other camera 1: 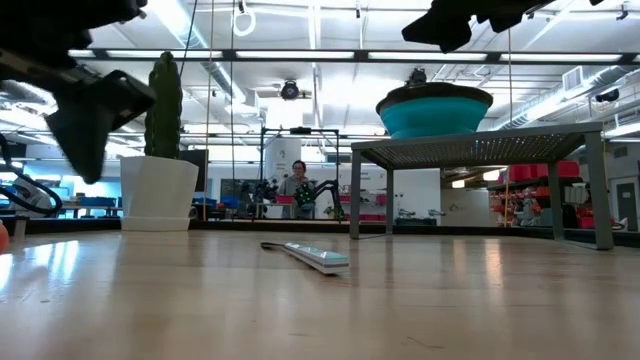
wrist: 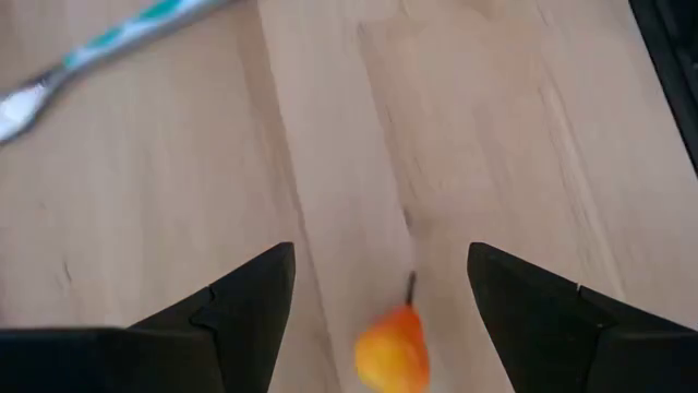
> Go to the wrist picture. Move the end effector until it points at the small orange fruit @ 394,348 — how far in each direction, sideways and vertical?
You'd go 0.2 inches right and 1.6 inches down.
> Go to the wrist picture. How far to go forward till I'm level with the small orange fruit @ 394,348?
0.3 inches or so.
